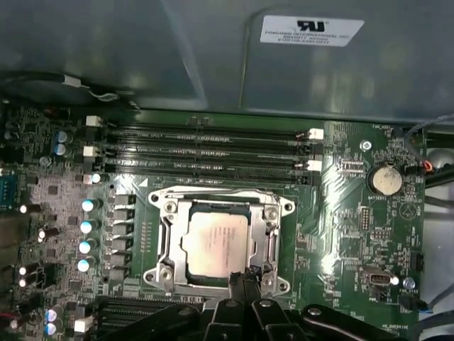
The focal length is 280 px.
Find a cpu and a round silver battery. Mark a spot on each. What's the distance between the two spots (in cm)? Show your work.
Cpu: at (215, 241), depth ≈ 19.2 cm
Round silver battery: at (387, 180), depth ≈ 19.4 cm
Gap across the image ≈ 12.7 cm
Depth gap = 19.4 - 19.2 = 0.2 cm
Straight-line distance = √(gap across the image² + depth gap²) = √(12.7² + 0.2²) = 12.7 cm
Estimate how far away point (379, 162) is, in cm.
20.0
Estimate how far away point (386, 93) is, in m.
0.145
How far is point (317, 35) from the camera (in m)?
0.094
